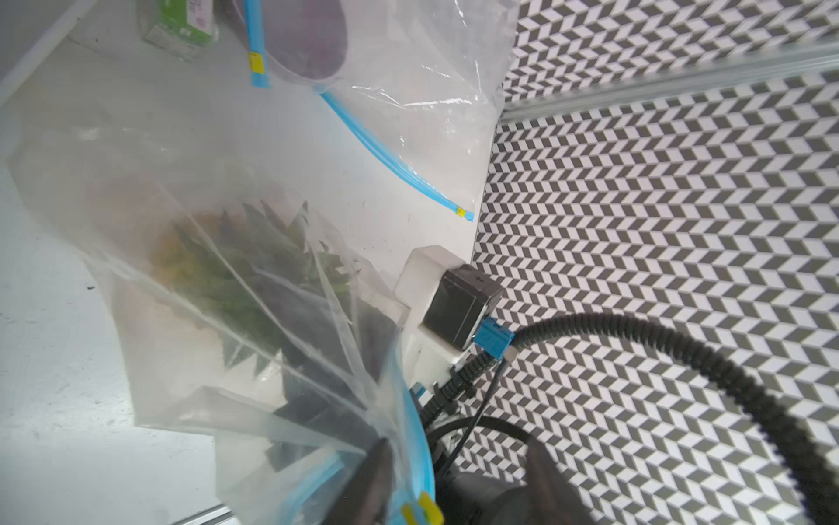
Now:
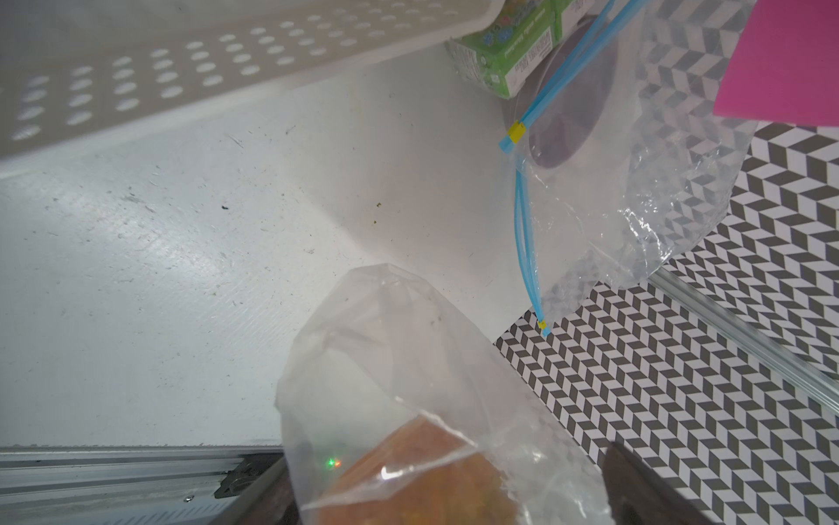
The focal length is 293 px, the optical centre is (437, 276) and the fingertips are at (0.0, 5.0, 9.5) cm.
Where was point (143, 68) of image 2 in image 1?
out of view
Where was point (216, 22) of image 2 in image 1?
out of view
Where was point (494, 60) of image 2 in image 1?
[162, 15]
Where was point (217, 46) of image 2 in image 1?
out of view
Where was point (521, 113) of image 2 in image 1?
[247, 44]
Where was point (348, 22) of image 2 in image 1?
out of view
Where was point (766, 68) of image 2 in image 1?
out of view
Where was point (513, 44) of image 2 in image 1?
out of view
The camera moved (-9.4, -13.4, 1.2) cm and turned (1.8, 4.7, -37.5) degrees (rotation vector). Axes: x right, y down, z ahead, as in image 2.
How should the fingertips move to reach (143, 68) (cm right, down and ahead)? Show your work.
In image 1: out of view, so can't triangulate
Depth by eye ≈ 13.1 cm
Right of the camera ≈ -13.2 cm
Down from the camera ≈ -8.7 cm
From the fingertips = (right, down, depth) − fingertips = (-13.2, -8.7, 13.1) − (0.0, 5.0, 9.5) = (-13.2, -13.7, 3.6) cm
Between the fingers? no
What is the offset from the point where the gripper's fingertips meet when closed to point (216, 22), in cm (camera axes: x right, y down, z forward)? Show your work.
In image 1: out of view, so can't triangulate
Depth by eye ≈ 15.4 cm
Right of the camera ≈ -11.7 cm
Down from the camera ≈ -12.5 cm
From the fingertips = (right, down, depth) − fingertips = (-11.7, -12.5, 15.4) − (0.0, 5.0, 9.5) = (-11.7, -17.5, 5.9) cm
Between the fingers? no
